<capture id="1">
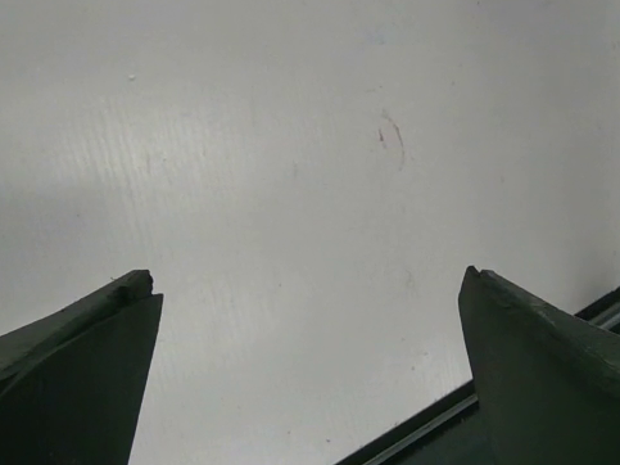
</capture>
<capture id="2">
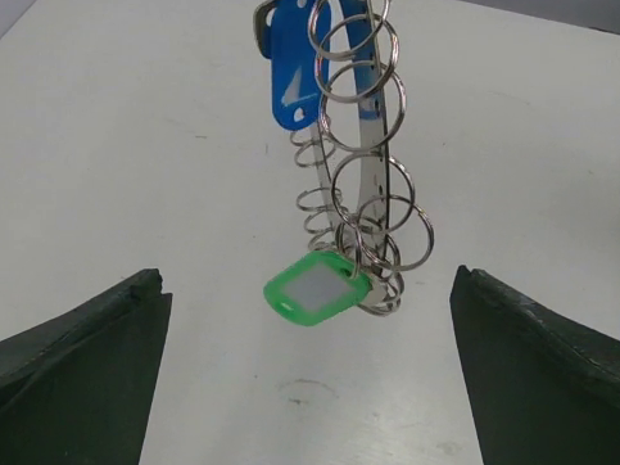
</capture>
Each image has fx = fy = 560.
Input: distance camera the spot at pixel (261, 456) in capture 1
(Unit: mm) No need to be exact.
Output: 396
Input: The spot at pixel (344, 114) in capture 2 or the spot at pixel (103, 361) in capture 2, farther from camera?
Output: spot at pixel (344, 114) in capture 2
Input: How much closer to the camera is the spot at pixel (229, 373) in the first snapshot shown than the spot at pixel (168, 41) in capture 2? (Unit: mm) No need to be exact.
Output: 245
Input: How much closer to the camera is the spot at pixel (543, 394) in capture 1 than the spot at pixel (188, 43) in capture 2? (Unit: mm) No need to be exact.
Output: 522
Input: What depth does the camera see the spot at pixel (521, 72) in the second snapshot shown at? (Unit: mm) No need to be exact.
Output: 595
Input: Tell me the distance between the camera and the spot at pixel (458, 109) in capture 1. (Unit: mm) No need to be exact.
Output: 454
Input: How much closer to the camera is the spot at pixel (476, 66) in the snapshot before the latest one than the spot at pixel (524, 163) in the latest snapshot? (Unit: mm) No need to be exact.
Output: 78
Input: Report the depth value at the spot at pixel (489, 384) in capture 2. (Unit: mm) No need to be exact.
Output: 119
